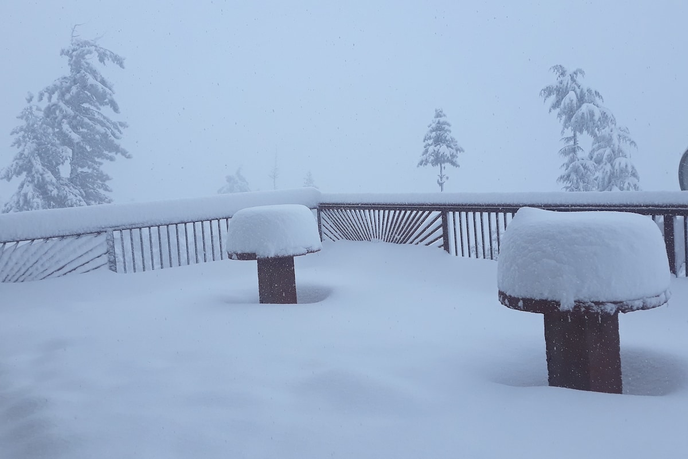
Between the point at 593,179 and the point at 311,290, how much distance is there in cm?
2047

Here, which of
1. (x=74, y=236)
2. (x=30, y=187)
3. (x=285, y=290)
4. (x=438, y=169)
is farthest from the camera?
(x=438, y=169)

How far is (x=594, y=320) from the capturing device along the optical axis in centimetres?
322

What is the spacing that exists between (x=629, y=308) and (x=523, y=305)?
57cm

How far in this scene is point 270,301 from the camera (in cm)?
652

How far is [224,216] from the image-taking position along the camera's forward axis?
9.59 metres

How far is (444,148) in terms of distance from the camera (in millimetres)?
34031

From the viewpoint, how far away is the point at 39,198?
2031cm

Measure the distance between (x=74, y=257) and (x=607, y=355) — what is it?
7.69 m

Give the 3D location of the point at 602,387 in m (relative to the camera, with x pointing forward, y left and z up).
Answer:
(3.28, -1.58, -0.96)

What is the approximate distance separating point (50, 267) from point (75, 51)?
15509 mm

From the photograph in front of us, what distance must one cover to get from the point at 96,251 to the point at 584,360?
7537mm

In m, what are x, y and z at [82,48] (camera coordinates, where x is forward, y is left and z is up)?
(20.39, 9.92, 6.86)

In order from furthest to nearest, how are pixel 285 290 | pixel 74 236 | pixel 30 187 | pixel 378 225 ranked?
pixel 30 187 > pixel 378 225 > pixel 74 236 > pixel 285 290

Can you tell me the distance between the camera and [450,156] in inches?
1337

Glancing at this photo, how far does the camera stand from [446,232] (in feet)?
29.3

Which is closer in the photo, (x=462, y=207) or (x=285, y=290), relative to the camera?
(x=285, y=290)

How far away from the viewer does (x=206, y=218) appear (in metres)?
9.42

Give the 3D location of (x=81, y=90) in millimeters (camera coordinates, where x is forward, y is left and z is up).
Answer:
(20625, 10080, 5332)

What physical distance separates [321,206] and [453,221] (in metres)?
3.25

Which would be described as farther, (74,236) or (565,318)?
(74,236)

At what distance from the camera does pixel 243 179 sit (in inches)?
1836

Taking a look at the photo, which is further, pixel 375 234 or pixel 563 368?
pixel 375 234
